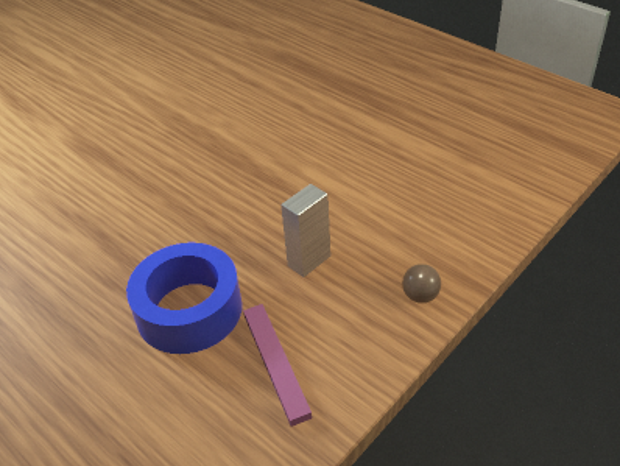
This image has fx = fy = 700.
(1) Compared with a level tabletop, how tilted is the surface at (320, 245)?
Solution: around 90 deg
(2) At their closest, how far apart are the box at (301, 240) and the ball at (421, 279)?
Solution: around 3.8 inches
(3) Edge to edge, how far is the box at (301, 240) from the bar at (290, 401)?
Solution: around 2.5 inches
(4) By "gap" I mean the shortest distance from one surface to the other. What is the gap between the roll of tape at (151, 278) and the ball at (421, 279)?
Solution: around 7.0 inches
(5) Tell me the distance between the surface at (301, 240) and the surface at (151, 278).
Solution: around 6.5 inches
